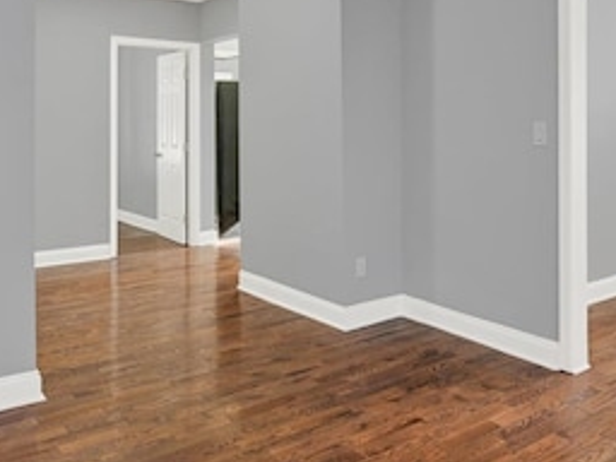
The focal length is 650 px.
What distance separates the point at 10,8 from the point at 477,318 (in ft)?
9.80

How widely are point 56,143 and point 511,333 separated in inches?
183

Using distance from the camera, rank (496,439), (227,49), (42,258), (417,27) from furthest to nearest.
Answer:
(227,49)
(42,258)
(417,27)
(496,439)

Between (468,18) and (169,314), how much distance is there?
2801 mm

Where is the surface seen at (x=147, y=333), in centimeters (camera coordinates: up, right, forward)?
(-60, -97, 432)

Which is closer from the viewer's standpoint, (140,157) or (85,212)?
(85,212)

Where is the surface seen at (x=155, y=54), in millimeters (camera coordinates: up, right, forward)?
(2165, -1818, 7841)

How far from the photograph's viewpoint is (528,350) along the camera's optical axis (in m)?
3.61

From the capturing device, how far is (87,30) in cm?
636

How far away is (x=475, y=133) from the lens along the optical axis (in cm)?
380

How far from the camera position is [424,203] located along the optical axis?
4229 millimetres

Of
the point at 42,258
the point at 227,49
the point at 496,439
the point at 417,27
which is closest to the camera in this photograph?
the point at 496,439

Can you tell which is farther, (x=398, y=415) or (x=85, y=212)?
(x=85, y=212)

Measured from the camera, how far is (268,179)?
482 centimetres

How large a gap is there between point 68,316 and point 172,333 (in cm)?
91

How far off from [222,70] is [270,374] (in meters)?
6.05

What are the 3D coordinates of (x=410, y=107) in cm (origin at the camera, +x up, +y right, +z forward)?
(84, 69, 423)

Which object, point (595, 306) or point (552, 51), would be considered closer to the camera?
point (552, 51)

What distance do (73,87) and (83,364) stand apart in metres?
3.48

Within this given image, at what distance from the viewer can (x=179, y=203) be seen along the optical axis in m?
7.35

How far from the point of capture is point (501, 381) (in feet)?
11.0

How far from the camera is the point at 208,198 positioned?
723 centimetres

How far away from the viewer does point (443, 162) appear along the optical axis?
13.3 ft
